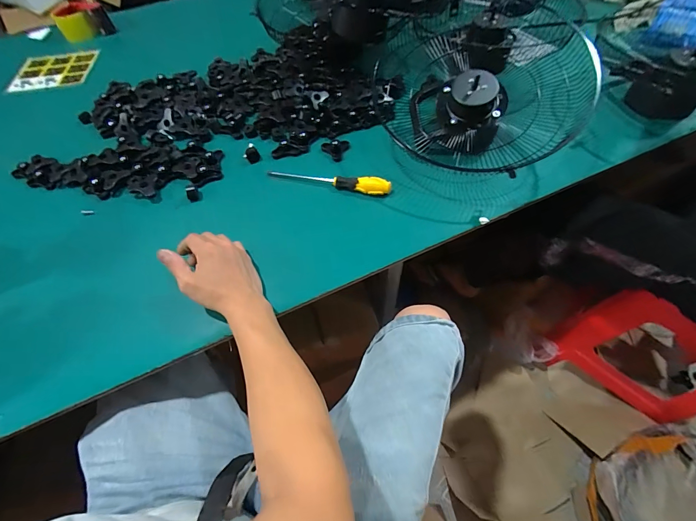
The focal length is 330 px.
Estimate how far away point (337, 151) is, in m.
0.652
